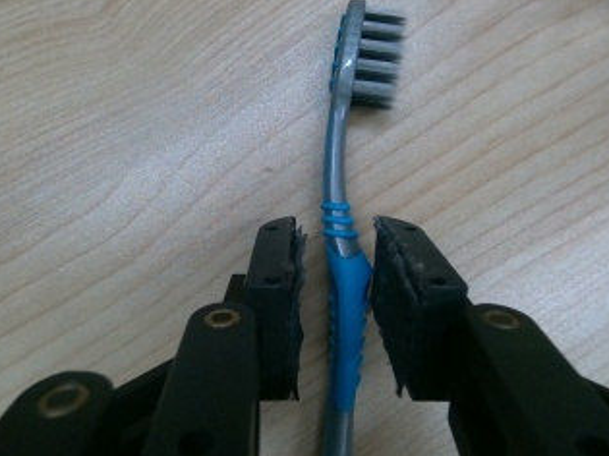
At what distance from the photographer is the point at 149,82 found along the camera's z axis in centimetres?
12.0

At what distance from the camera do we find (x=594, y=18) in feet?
0.392

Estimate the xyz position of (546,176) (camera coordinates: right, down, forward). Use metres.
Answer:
(0.066, -0.014, 0.116)

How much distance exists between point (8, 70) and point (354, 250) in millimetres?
115

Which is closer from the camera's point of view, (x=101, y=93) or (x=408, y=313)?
(x=408, y=313)

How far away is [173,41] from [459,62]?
0.082 m

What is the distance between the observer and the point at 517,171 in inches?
4.57

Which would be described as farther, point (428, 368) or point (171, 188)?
point (171, 188)

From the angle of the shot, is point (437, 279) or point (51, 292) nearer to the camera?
point (437, 279)

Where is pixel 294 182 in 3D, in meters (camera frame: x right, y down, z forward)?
(-0.003, -0.013, 0.117)

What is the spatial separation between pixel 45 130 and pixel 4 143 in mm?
13

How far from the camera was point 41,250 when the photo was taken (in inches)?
4.56

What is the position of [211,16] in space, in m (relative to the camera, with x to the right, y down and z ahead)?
(-0.027, -0.062, 0.121)

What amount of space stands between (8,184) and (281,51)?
8.7cm

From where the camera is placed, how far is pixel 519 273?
0.114m

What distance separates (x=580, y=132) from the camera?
117 mm

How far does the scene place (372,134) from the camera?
11.8 cm

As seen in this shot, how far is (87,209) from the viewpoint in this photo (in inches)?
4.59

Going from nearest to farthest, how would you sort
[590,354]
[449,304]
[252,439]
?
[252,439] → [449,304] → [590,354]

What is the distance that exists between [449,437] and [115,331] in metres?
0.094

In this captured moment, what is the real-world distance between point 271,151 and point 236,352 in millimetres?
69

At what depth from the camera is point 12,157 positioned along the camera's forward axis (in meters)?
0.118

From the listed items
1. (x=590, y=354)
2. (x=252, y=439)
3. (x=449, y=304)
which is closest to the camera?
(x=252, y=439)
